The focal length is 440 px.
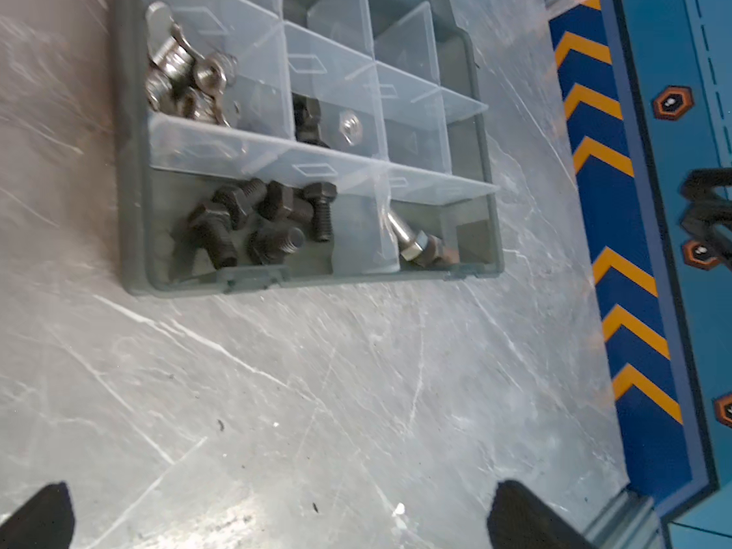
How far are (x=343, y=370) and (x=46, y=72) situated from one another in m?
0.237

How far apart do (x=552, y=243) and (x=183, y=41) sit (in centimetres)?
51.2

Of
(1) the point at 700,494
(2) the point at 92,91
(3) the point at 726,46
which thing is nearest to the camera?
(2) the point at 92,91

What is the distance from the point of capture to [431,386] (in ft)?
1.233

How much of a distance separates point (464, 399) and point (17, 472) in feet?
1.107

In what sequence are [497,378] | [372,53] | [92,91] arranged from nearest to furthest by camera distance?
[92,91] < [372,53] < [497,378]

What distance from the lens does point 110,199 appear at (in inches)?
7.77

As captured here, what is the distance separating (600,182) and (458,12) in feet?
1.254

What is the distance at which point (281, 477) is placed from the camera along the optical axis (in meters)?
0.256

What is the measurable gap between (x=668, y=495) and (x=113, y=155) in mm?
829

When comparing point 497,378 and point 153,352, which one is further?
point 497,378

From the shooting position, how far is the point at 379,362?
33.2cm

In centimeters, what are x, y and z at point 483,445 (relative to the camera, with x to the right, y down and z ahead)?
(9.9, 14.2, 42.2)

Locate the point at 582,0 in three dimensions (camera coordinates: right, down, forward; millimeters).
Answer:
(326, -400, 742)

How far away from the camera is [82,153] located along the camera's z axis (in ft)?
0.621

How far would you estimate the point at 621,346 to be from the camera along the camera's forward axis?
0.747 m

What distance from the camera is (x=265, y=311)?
10.28 inches

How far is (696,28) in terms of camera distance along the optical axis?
2.216 feet

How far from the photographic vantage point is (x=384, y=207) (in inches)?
10.69

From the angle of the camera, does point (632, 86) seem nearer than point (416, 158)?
No

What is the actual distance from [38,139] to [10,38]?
0.148ft

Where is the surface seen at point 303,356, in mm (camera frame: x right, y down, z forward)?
(-42, 49, 279)

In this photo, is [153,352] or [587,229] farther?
[587,229]
